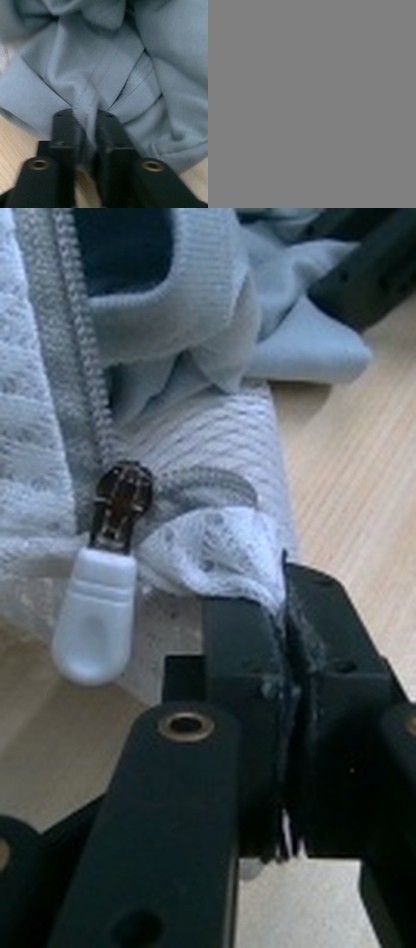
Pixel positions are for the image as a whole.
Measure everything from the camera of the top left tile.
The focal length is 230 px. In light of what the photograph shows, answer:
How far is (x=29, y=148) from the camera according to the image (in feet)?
0.34

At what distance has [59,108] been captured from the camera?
0.306 feet

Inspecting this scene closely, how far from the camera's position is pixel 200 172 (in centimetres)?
11.6

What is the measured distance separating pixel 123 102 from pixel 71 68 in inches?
1.03

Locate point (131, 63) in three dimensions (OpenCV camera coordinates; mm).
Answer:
(12, -18, 108)

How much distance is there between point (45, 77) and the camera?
0.320ft

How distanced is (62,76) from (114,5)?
0.118 feet

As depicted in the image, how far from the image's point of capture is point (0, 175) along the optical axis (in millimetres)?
101

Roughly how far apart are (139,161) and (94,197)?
1.79 inches

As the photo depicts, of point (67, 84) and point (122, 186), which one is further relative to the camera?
point (67, 84)

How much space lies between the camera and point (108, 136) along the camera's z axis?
75 mm

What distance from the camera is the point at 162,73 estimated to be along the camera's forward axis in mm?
102

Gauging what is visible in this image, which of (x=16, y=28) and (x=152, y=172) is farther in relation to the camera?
(x=16, y=28)

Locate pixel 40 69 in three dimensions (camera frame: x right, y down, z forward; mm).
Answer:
(-28, -15, 99)

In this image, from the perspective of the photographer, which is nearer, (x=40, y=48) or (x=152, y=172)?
(x=152, y=172)

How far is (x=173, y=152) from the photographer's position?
9.2cm

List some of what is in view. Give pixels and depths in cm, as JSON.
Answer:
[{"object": "cuff-like hem", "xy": [12, 104], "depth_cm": 8.7}, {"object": "grey garment", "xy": [131, 58], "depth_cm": 11.0}]

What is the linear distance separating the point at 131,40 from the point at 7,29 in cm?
5.8
